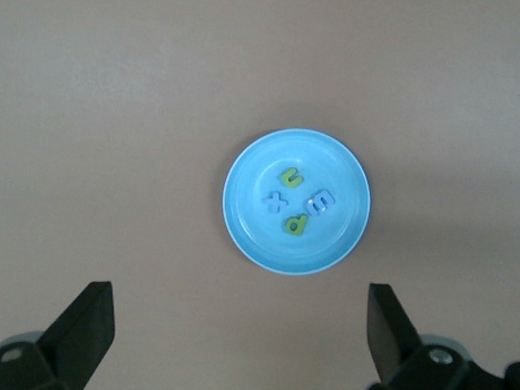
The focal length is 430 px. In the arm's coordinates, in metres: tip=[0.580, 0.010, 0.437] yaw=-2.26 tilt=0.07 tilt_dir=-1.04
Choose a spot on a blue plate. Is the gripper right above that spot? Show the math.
Blue plate: pixel (244, 196)
Where the gripper would land: (253, 183)
Gap right in the image ≈ -0.012 m
Gap up in the image ≈ -0.018 m
Image right, in the arm's axes = (cos(yaw), sin(yaw)) = (cos(-2.26), sin(-2.26)) = (-0.636, -0.772)
Image up, in the arm's axes = (-sin(yaw), cos(yaw)) = (0.772, -0.636)
Move = gap right × image right + gap up × image up = -0.012 × (-0.636, -0.772) + (-0.018) × (0.772, -0.636) = (-0.006, 0.021) m
New position = tip + move = (0.580, 0.010) + (-0.006, 0.021) = (0.574, 0.031) m
Length of the move = √((-0.006)² + 0.021²) = 0.022 m
Lined up (within 0.02 m)? 0.022 ≥ 0.02, so no
